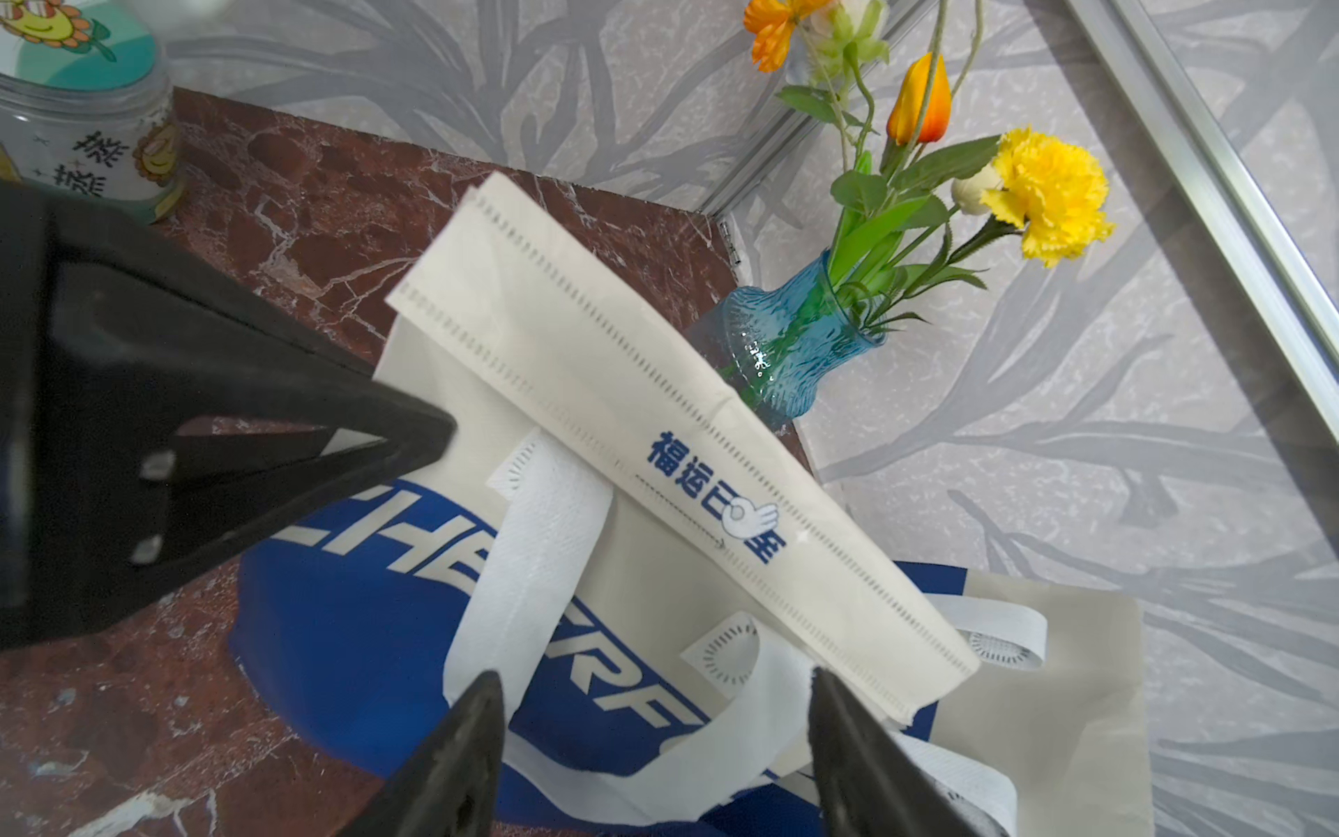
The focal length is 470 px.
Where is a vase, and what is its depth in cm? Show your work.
Pixel: (774, 338)
Edge pixels: (750, 287), (826, 372)
Span in pixels = √((826 − 750)² + (372 − 287)²) = 114 px
Actual span ≈ 9.9 cm
Depth = focal length × actual span / span in pixels = 470 × 9.9 / 114 = 40.8 cm
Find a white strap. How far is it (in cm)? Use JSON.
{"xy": [718, 759], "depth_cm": 16.8}
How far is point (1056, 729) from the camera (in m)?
0.212
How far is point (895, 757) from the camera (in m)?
0.070
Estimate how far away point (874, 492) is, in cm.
57.7
